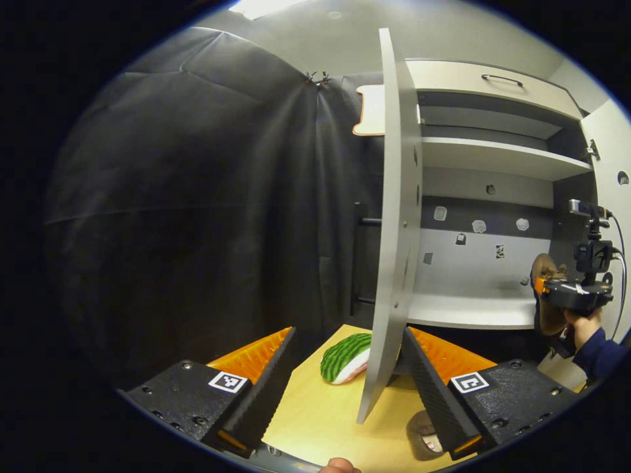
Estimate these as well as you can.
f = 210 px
**Estimate depth: the tall pale grey shoe cabinet at x=490, y=157. Report lengths in cm. Answer in JSON.**
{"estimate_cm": 30.8}

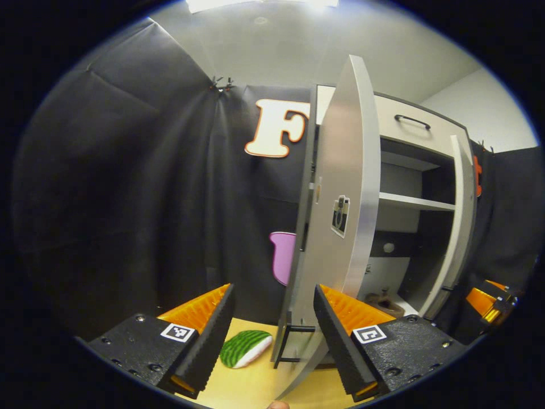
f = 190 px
**Estimate depth: point x=311, y=177. Report lengths in cm. Answer in JSON.**
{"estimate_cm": 34.3}

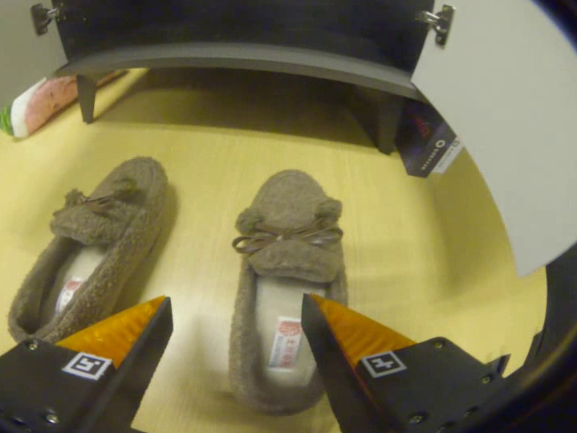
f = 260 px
**Estimate depth: the shoe cabinet at x=243, y=55. Report lengths in cm. Answer in JSON.**
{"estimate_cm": 21.9}

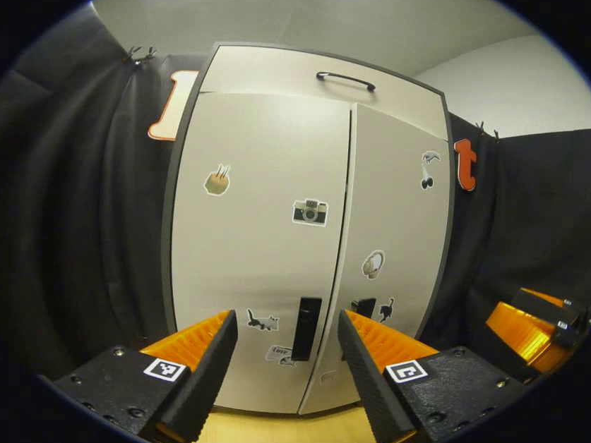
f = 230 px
**Estimate depth: the bar handle at x=349, y=78. Report lengths in cm. Answer in JSON.**
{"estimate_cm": 31.0}

